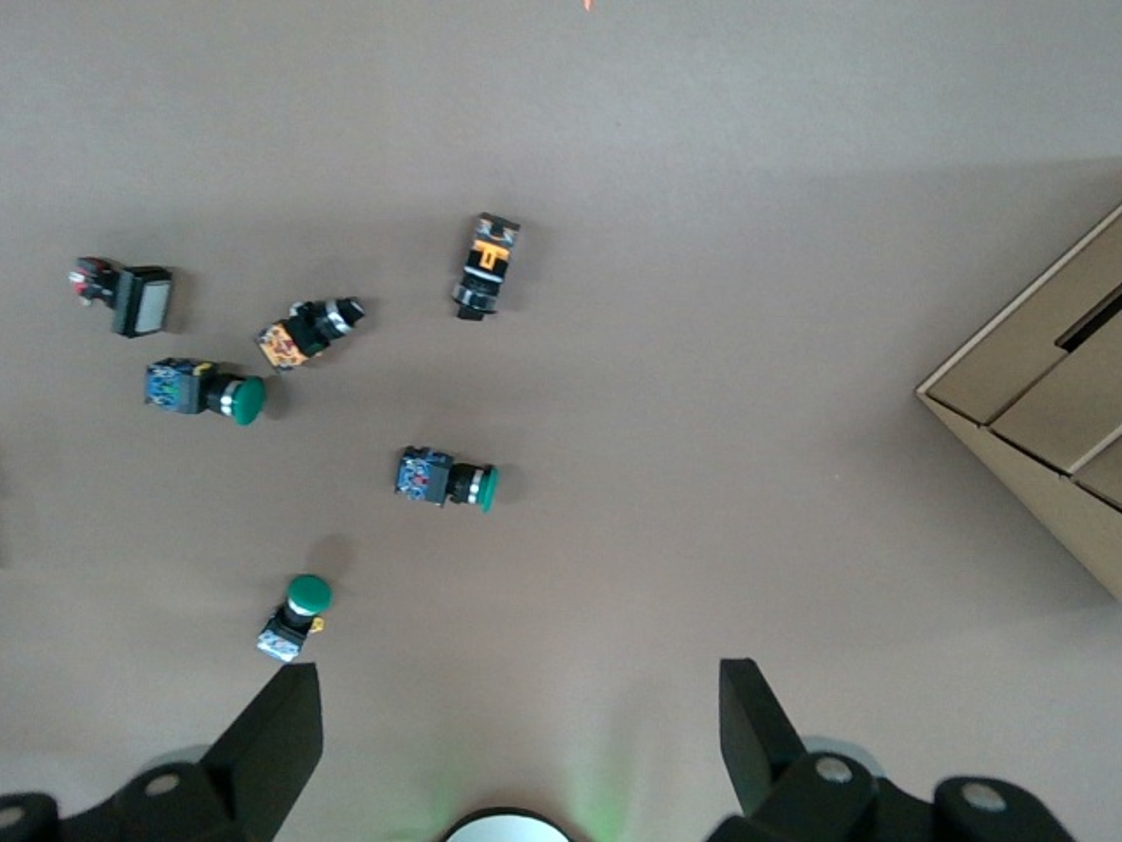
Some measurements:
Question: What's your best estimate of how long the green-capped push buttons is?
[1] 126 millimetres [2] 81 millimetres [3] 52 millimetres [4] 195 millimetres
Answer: [2]

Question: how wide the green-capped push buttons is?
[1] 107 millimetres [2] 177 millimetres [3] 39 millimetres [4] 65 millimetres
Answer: [3]

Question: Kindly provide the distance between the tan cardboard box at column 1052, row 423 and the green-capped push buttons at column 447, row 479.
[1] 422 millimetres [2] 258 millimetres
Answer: [1]

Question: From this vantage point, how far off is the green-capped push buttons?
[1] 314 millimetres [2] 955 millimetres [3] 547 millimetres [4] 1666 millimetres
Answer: [3]

